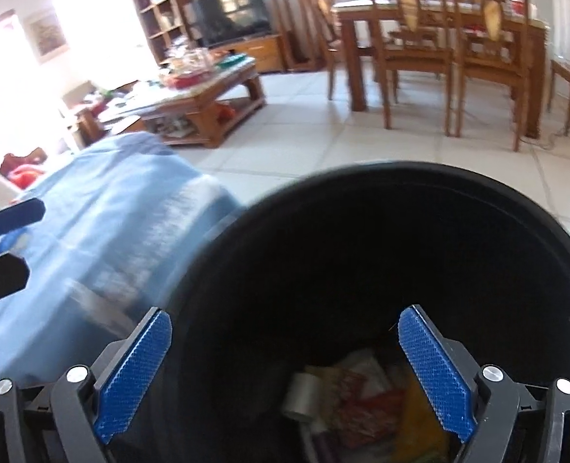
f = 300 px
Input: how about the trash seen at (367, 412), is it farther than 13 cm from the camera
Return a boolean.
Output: True
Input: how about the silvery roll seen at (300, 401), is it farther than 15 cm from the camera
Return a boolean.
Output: True
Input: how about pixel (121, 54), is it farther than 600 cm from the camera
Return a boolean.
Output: False
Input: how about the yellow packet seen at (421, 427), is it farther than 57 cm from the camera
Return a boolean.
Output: False
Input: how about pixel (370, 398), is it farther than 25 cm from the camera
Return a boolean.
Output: True
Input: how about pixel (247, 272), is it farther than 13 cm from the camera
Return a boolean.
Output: True
